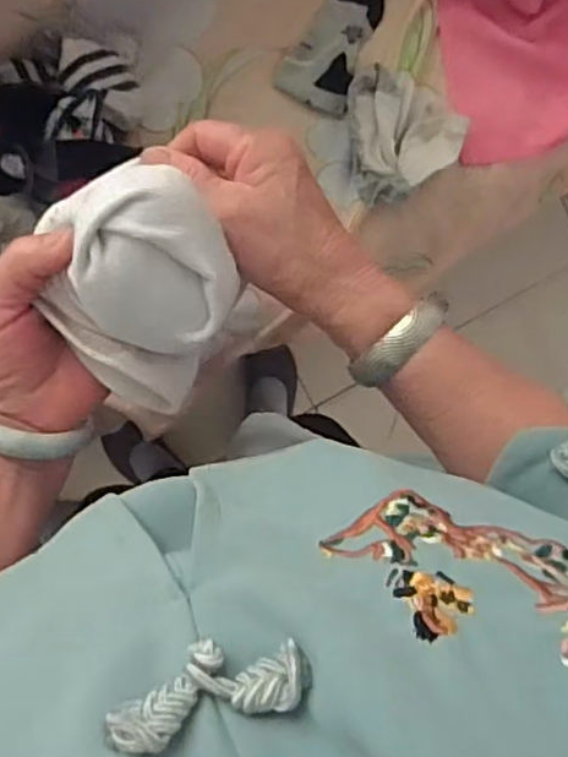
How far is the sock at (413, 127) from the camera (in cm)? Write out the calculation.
Edge pixels: (375, 64), (375, 205)
Physical size ≈ 14.0 cm
Size in the image = 205 − 64 = 141 px
Focal length ≈ 730 px
Distance = focal length × physical size / size in the image = 730 × 14.0 / 141 = 72.5 cm
